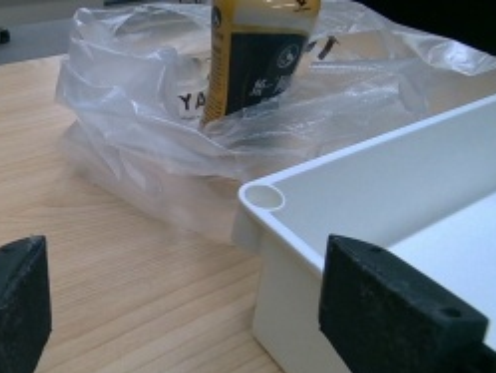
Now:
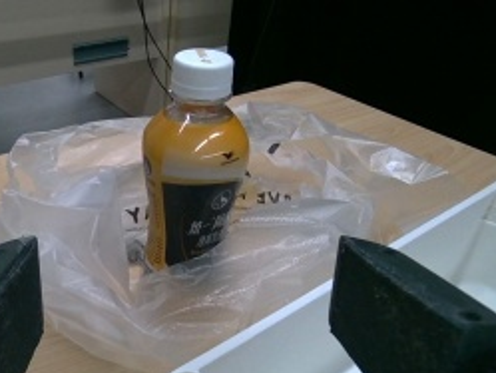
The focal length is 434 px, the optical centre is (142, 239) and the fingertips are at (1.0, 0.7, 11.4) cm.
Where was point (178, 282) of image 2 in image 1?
[244, 121]
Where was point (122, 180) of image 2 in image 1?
[178, 65]
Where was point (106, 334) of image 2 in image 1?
[176, 157]
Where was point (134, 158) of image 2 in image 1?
[188, 46]
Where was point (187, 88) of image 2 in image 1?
out of view
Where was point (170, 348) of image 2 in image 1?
[242, 165]
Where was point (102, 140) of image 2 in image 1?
[156, 29]
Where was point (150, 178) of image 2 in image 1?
[219, 31]
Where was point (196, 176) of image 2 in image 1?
[266, 24]
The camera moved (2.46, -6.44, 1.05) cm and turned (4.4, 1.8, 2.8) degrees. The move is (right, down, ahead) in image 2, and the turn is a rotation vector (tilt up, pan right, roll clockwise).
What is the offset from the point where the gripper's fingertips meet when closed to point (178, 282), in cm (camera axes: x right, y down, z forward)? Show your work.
In image 1: (244, 121)
Lens distortion: small
Without the rotation = (244, 121) rotated by (-4.4, -1.8, -2.8) degrees = (223, 152)
Parallax in y = 152 - 282 = -130 px
Pixels from centre = 152 - 239 = -87 px
Depth = (focal length * move down - pixels from centre * move ahead) / parallax = (434 * (-6.44) - (-87) * 1.05) / (-130) = (-2794.96 - (-91.35)) / (-130) = -2703.61 / (-130) = 20.8 cm
Right of the camera = (x - centre x) * depth / focal length = (178 - 142) * 20.8 / 434 = 1.7 cm
Down from the camera = (y - centre y) * depth / focal length = (282 - 239) * 20.8 / 434 = 2.1 cm
Offset = (right, down, depth) - fingertips = (1.7, 2.1, 20.8) - (1.0, 0.7, 11.4) = (0.7, 1.4, 9.4) cm
Between the fingers? no
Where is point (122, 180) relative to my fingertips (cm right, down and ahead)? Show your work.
In image 1: (178, 65)
Lens distortion: small
Without the rotation = (178, 65) rotated by (-4.4, -1.8, -2.8) degrees = (156, 102)
Parallax in y = 102 - 180 = -78 px
Pixels from centre = 102 - 239 = -137 px
Depth = (focal length * move down - pixels from centre * move ahead) / parallax = (434 * (-6.44) - (-137) * 1.05) / (-78) = (-2794.96 - (-143.85)) / (-78) = -2651.11 / (-78) = 34.0 cm
Right of the camera = (x - centre x) * depth / focal length = (122 - 142) * 34.0 / 434 = -1.6 cm
Down from the camera = (y - centre y) * depth / focal length = (180 - 239) * 34.0 / 434 = -4.6 cm
Offset = (right, down, depth) - fingertips = (-1.6, -4.6, 34.0) - (1.0, 0.7, 11.4) = (-2.6, -5.3, 22.6) cm
Between the fingers? no
